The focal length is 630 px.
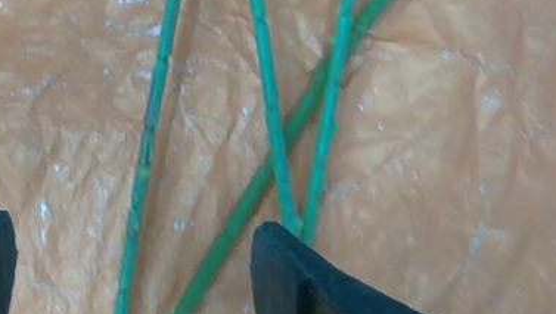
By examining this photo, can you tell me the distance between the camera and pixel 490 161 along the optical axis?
214mm

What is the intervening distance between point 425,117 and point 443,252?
4.3 cm

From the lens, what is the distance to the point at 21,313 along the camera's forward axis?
0.21 metres

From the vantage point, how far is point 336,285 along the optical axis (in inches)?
4.03

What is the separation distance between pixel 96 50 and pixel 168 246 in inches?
2.78

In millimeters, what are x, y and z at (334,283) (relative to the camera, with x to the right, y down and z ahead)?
(8, 20, 102)

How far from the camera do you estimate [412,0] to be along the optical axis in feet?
0.70

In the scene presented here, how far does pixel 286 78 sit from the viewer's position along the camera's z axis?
0.693 feet

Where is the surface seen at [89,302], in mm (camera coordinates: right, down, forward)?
(-64, 50, 207)

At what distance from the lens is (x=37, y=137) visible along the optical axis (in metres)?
0.20

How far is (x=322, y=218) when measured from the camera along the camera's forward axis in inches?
8.28

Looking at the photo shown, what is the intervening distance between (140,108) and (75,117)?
0.02 metres

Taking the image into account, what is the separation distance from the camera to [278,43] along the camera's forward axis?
211mm

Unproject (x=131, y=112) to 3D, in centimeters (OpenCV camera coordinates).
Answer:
(-4.9, -1.5, 20.8)

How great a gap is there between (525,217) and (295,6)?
0.10 metres

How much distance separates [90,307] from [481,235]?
0.421 ft

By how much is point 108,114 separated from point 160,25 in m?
0.04

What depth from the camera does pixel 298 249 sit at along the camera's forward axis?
119mm
